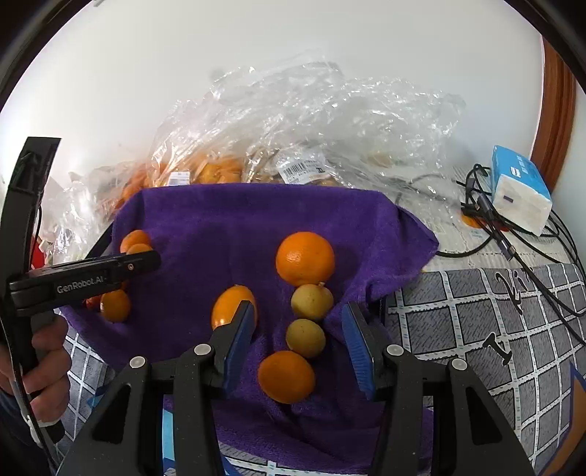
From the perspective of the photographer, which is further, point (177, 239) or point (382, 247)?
point (177, 239)

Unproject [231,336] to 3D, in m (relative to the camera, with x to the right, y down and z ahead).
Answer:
(-0.026, 0.035, 0.083)

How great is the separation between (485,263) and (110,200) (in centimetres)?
49.4

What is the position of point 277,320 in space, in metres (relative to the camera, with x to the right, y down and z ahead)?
(-0.014, 0.050, 0.154)

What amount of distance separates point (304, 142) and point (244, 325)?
215 mm

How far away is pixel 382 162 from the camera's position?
250 millimetres

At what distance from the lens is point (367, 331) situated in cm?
8.4

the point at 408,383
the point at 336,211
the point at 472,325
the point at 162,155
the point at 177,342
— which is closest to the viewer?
the point at 408,383

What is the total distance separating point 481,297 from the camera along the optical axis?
136 mm

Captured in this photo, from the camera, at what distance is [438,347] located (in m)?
0.12

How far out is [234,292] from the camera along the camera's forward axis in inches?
5.77

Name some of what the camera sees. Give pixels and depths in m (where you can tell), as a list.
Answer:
- oval orange fruit (231, 305)
- grey checked tablecloth (476, 329): 0.121 m

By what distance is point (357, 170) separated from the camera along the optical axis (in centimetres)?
22.9

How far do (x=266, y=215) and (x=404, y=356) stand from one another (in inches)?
7.29

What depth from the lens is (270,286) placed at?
0.570ft

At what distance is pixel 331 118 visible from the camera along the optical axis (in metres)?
0.23

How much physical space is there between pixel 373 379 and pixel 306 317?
7.6 cm

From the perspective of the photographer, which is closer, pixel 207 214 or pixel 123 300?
pixel 123 300
